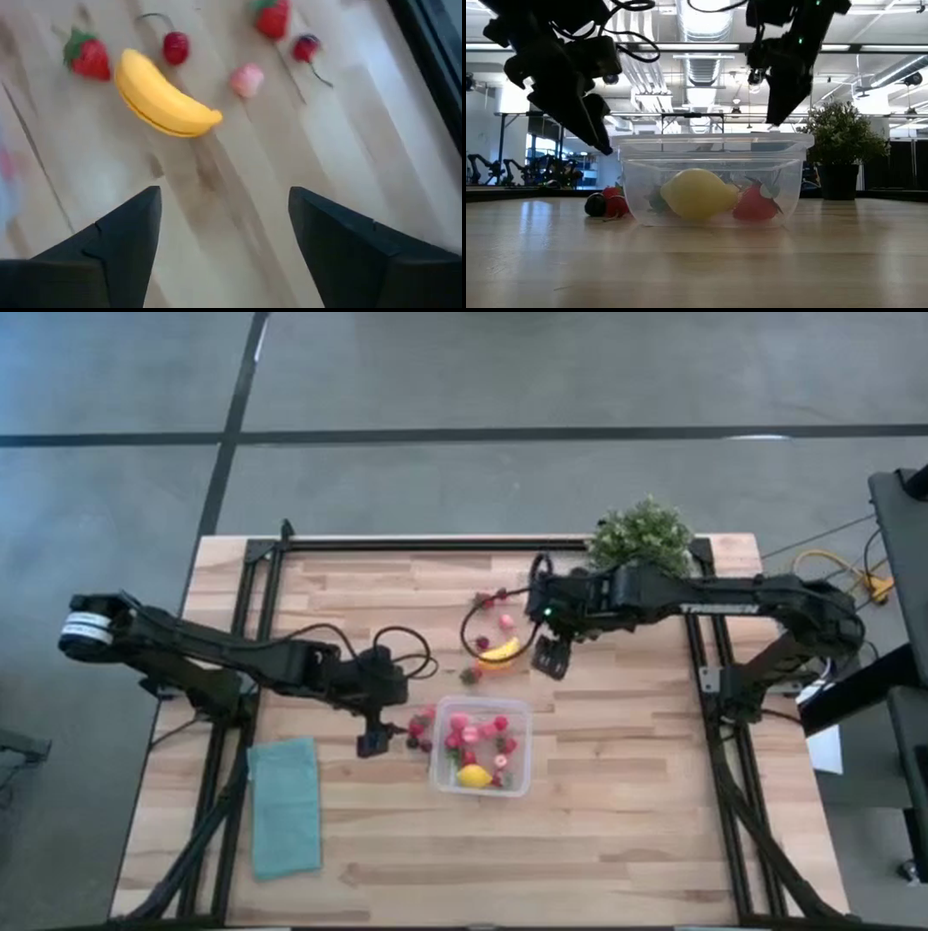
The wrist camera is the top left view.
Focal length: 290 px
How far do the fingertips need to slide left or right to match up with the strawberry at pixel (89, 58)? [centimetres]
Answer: left 10
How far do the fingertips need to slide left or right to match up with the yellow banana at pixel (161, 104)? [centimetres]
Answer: left 4
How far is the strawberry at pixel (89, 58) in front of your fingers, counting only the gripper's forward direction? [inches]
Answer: 5
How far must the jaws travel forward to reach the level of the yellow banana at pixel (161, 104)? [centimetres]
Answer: 12
